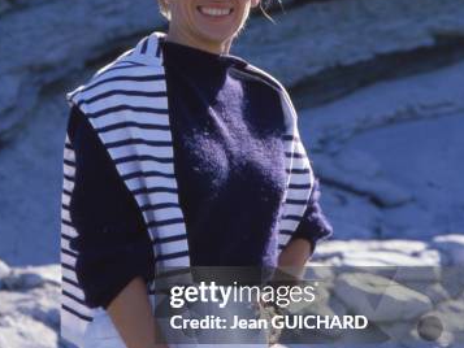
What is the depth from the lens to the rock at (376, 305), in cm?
450.8
